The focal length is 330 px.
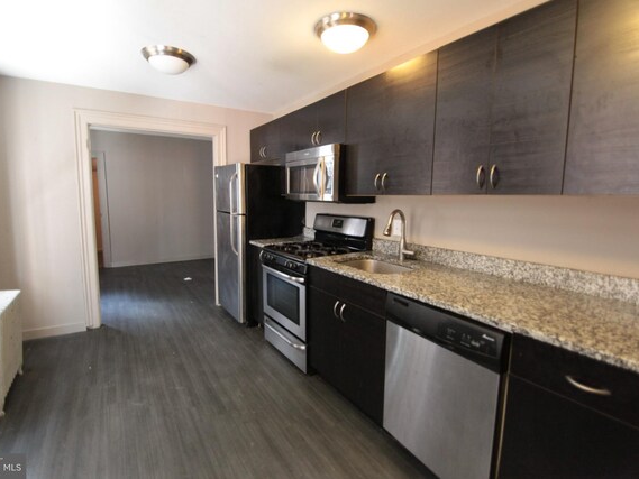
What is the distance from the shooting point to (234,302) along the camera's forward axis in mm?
3442

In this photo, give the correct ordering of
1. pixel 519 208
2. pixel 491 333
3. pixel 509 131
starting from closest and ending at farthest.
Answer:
pixel 491 333 → pixel 509 131 → pixel 519 208

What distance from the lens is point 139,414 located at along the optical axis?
2013 mm

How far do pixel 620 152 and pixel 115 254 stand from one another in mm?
6854

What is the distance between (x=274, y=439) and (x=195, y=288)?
10.7 feet

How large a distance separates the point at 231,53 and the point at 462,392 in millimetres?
2517

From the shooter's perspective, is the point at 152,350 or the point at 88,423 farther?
the point at 152,350

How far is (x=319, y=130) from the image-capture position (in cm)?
272

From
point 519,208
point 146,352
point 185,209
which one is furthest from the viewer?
point 185,209

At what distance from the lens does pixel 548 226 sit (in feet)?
5.68

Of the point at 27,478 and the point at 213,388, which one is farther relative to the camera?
the point at 213,388

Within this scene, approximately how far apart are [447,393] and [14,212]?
145 inches

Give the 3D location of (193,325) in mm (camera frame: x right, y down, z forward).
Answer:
(-1331, 911, 3385)

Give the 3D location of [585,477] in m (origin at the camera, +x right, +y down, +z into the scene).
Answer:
(0.85, 0.76, 1.07)

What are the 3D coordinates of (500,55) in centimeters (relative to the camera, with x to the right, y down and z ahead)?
(83, -85, 154)

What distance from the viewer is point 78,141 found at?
9.86 feet

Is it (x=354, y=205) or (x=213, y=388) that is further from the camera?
(x=354, y=205)

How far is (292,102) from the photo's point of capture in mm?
3647

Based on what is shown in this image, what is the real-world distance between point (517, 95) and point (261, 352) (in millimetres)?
2546

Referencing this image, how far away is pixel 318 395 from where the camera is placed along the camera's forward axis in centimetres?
227

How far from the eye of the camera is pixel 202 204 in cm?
674

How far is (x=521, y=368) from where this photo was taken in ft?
3.95

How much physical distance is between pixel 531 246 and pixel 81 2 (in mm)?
2747
